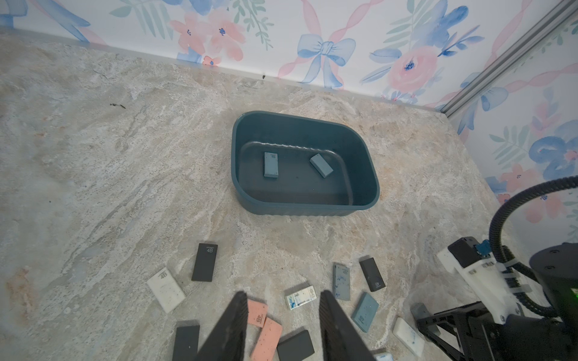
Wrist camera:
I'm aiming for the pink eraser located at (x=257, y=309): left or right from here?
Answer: Left for the pink eraser located at (x=257, y=309).
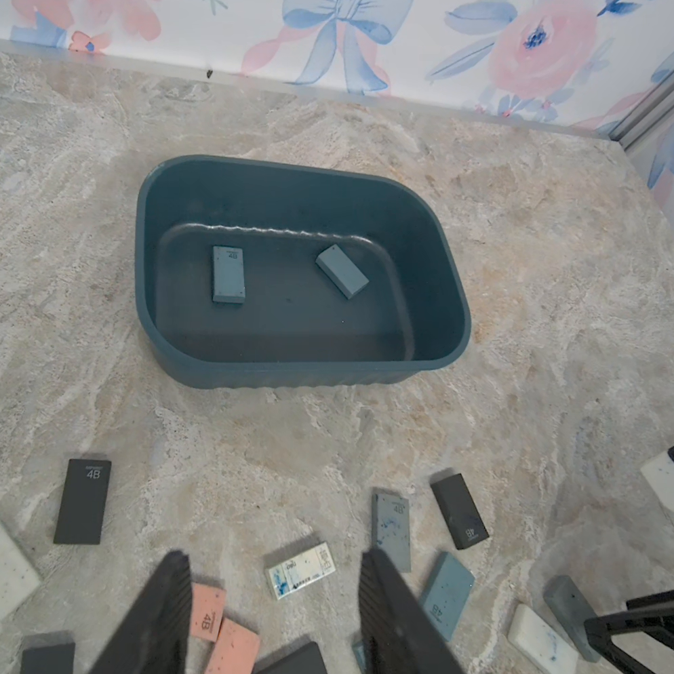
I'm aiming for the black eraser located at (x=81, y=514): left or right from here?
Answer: Left for the black eraser located at (x=81, y=514).
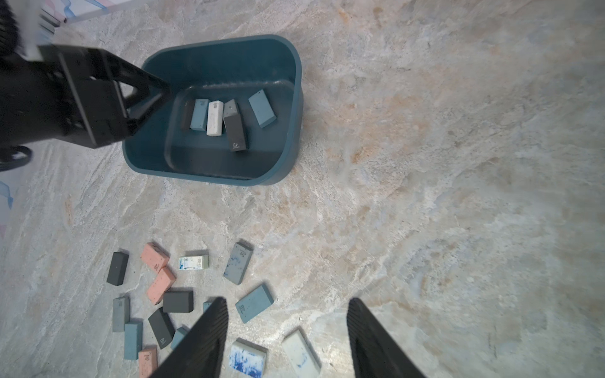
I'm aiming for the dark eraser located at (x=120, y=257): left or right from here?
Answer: Left for the dark eraser located at (x=120, y=257).
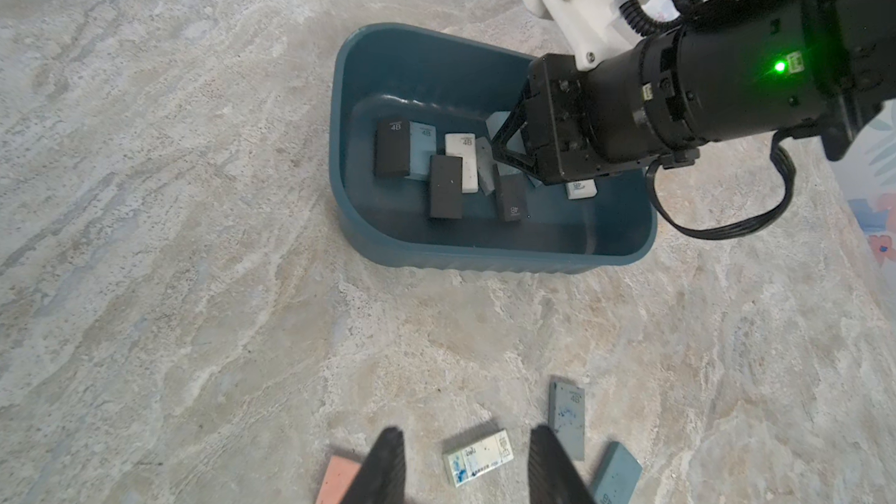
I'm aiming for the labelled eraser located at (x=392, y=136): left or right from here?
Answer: Left for the labelled eraser located at (x=392, y=136).
